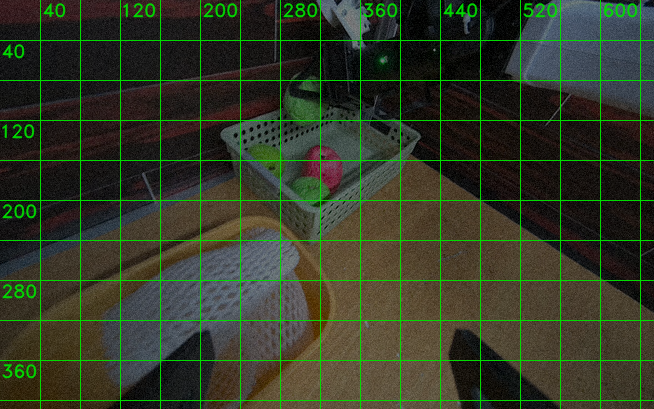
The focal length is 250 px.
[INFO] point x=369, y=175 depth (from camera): 0.36 m.
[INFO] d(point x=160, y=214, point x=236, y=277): 0.23 m.
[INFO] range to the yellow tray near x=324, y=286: 0.26 m.
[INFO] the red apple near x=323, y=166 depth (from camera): 0.38 m.
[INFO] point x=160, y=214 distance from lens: 0.36 m.
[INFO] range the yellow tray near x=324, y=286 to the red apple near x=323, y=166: 0.18 m.
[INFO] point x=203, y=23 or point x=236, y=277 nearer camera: Point x=236, y=277.
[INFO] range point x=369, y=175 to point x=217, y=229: 0.21 m.
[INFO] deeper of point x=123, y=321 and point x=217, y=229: Point x=217, y=229.
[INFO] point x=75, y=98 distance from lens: 0.25 m.
